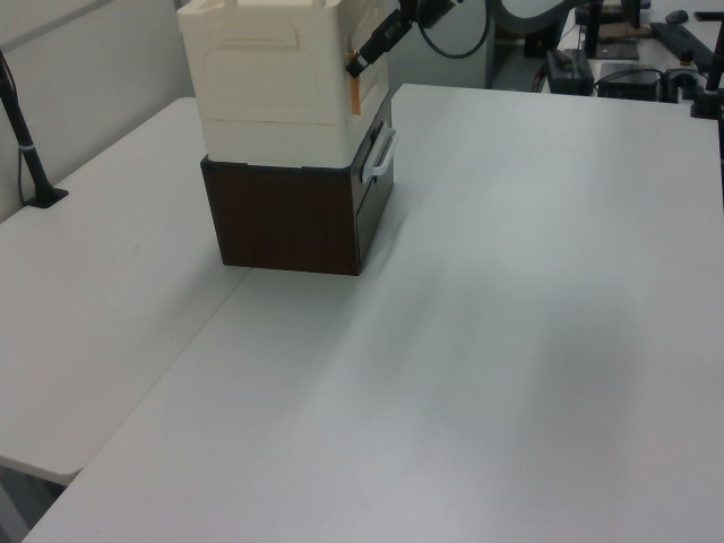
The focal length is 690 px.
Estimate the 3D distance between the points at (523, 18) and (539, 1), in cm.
2.6
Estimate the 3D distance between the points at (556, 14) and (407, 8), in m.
0.22
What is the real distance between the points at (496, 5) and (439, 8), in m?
0.13
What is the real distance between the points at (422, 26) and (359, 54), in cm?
10.5
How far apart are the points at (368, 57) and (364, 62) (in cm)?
2.4
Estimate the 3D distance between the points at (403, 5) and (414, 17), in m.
0.02
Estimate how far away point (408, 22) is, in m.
0.95
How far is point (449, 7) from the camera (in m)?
0.95
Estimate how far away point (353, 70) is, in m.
1.02
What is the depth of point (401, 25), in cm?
95.9
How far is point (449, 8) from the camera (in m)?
0.95
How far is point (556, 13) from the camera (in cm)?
81.0
